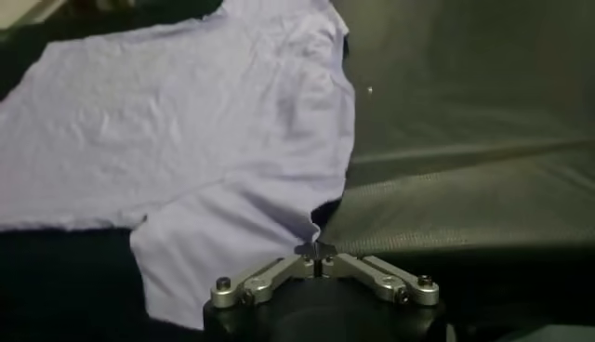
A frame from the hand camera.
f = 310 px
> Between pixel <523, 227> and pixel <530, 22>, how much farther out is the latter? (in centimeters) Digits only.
17.0
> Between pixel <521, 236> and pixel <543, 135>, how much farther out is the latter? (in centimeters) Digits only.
5.5
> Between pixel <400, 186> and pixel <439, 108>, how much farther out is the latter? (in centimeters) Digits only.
5.6
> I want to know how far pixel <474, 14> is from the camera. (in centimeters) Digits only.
46.1
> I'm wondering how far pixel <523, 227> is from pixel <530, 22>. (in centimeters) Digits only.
33.3
